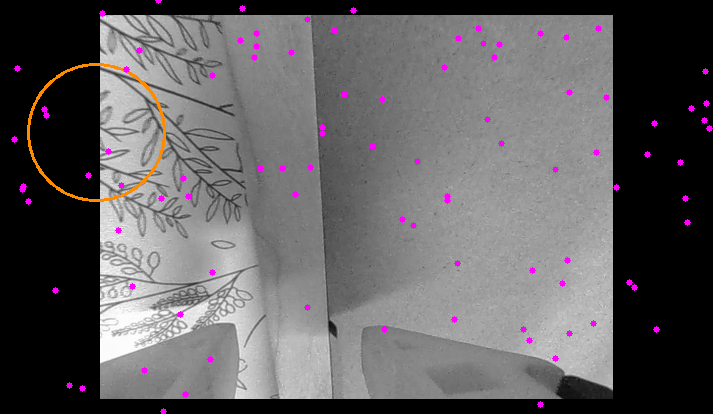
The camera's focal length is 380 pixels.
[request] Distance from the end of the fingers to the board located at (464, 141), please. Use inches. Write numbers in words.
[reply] two inches
